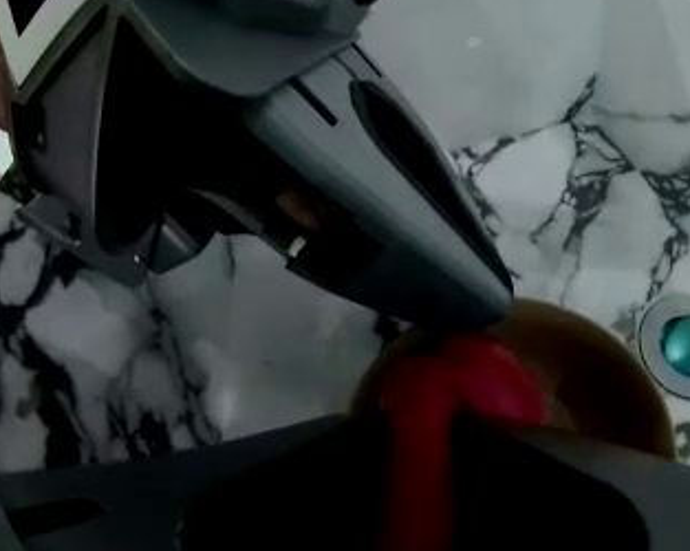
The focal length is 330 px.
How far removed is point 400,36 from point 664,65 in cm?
16.5

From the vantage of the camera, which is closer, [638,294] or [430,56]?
[638,294]

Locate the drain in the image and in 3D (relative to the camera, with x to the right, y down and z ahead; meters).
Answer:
[682,338], at (0.177, 0.039, 0.122)

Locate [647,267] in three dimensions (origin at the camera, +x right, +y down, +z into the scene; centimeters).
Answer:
(17.5, -0.2, 14.5)

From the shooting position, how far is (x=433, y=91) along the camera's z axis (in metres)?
0.212

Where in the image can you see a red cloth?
(450,400)

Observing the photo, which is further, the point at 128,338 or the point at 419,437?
the point at 128,338

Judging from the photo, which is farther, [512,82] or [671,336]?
[512,82]

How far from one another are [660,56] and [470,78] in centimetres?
12.7

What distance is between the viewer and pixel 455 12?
0.533 ft

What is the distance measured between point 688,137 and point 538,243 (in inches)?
4.45

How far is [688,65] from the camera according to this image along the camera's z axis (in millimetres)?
95

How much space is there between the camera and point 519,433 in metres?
0.064

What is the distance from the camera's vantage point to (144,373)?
167 mm

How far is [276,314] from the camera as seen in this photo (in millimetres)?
231

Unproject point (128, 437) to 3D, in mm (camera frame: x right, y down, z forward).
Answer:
(-105, 76, 144)

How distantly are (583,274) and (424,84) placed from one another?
0.168 m

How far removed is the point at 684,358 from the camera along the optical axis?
0.384 ft

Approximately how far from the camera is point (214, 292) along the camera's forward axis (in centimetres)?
24.0

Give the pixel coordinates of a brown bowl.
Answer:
(607, 366)
